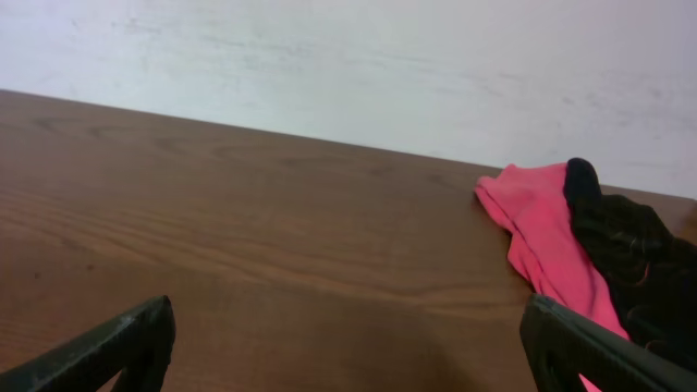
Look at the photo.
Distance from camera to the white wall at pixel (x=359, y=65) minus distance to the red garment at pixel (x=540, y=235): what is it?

The white wall at pixel (x=359, y=65) sits deeper in the scene than the red garment at pixel (x=540, y=235), by 161 mm.

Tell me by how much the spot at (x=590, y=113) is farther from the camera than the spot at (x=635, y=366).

How much farther the spot at (x=590, y=113) is than the spot at (x=635, y=366) from the camera: 483 mm.

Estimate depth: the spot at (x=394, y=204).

In camera coordinates, the spot at (x=394, y=204) has a depth of 461 mm.

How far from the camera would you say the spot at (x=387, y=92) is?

The image puts the spot at (x=387, y=92) at a depth of 563 mm.

